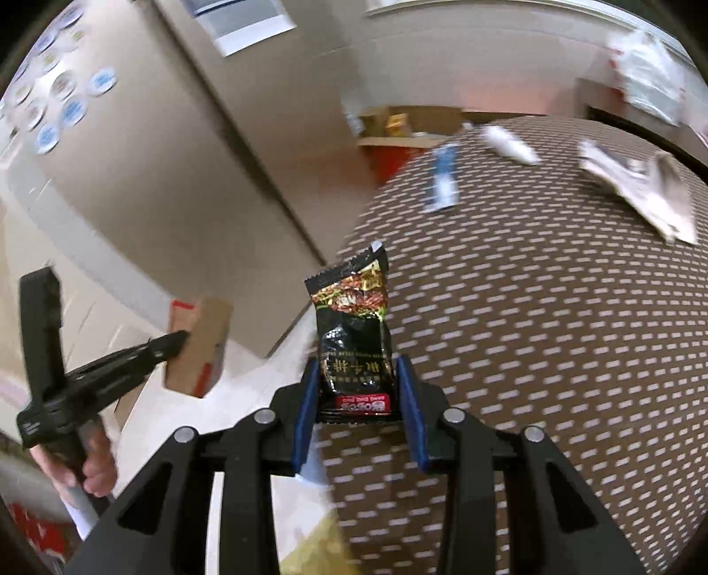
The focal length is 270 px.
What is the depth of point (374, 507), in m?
0.109
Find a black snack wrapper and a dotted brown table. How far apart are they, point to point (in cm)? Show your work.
Black snack wrapper: at (351, 327), depth ≈ 12.1 cm
Dotted brown table: at (552, 332), depth ≈ 12.4 cm
Difference in the image plane ≈ 11.3 cm
Depth difference = 12.4 - 12.1 = 0.3 cm
Straight-line distance = sqrt(difference in the image plane^2 + depth difference^2) = sqrt(11.3^2 + 0.3^2) = 11.3 cm
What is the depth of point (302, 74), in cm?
67.1
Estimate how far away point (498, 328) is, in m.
0.138
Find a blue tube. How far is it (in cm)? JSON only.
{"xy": [442, 181], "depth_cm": 20.5}
